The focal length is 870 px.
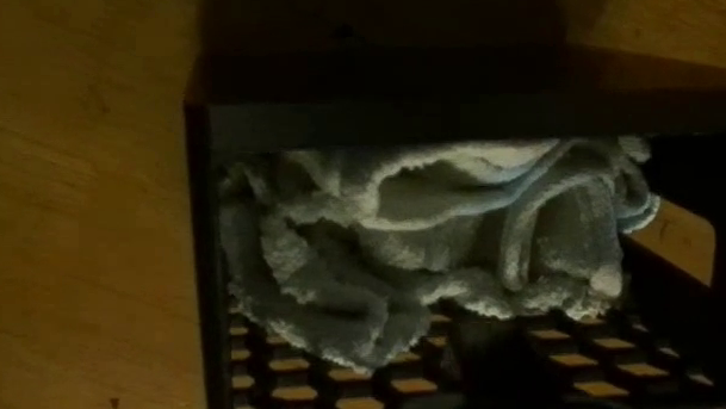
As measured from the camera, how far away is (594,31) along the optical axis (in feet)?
1.068

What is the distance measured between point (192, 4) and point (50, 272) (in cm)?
11.0

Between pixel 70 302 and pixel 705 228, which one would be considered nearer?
pixel 70 302

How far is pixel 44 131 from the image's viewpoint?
1.001ft

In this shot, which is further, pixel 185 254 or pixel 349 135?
pixel 185 254

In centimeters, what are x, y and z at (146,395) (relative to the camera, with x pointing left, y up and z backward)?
(8.5, -7.4, -33.3)

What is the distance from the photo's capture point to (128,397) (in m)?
0.333

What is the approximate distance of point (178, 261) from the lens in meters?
0.323

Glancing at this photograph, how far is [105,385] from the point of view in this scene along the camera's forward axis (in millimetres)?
330

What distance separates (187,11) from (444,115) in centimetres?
14.6

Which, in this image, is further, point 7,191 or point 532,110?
point 7,191

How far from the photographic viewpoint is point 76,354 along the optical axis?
0.326 m

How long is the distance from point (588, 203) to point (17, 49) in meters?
0.195

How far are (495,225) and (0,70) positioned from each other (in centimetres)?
17.7

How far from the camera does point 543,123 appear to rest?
19.2 cm

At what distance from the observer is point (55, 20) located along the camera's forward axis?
0.975ft

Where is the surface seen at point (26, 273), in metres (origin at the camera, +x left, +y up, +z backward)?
(0.124, -0.025, -0.316)
